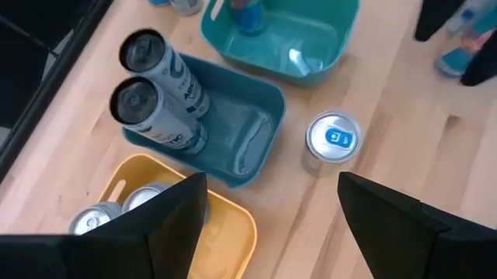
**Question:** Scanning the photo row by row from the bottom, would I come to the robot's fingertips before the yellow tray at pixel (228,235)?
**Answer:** no

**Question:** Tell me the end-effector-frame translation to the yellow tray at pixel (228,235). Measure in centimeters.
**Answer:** 4.3 centimetres left, 19.5 centimetres down, 19.8 centimetres forward

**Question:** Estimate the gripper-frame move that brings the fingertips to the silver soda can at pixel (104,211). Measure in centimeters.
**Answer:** 16.9 centimetres left, 10.9 centimetres down, 13.2 centimetres forward

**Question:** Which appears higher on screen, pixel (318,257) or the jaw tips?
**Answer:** the jaw tips

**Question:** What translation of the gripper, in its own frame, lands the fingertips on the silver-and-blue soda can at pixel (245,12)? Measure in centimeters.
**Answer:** 1.9 centimetres left, 11.1 centimetres up, 32.7 centimetres forward

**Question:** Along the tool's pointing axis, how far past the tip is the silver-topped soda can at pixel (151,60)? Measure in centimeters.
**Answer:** 18.2 centimetres

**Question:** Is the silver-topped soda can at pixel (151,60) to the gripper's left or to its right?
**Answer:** left

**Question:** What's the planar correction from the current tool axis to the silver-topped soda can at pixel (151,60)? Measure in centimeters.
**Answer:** 11.6 centimetres left, 4.6 centimetres up

